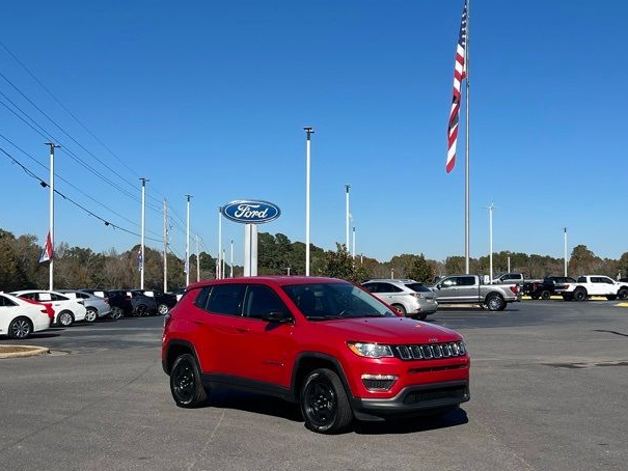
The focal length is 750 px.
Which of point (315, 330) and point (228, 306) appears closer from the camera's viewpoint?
point (315, 330)

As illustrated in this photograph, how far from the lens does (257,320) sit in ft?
30.3

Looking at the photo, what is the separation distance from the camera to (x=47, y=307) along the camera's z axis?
2522 cm

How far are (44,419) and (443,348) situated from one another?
201 inches

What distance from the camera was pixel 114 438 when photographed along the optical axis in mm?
8261

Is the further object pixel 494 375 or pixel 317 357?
pixel 494 375

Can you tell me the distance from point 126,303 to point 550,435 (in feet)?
111

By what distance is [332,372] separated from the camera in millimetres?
8104

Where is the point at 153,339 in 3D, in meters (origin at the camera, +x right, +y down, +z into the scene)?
(-4.88, 3.16, 22.64)

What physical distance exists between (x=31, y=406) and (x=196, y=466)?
14.7 feet

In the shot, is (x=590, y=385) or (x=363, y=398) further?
(x=590, y=385)

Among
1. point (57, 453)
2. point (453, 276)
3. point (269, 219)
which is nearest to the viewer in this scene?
point (57, 453)

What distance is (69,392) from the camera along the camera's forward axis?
11709 millimetres

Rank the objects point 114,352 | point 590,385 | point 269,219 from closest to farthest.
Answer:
point 590,385 → point 114,352 → point 269,219

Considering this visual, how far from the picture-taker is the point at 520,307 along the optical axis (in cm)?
4058

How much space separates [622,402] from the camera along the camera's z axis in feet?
34.2

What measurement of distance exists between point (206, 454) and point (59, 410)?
355 centimetres

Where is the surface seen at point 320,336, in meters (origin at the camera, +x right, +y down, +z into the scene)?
(0.07, 1.11, 8.22)

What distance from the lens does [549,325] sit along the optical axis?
2649 cm

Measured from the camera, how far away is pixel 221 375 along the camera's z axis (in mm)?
9600

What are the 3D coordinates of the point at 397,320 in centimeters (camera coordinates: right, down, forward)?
(97, 99, 873)

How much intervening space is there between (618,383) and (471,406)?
355 cm

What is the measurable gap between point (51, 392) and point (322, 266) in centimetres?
5131
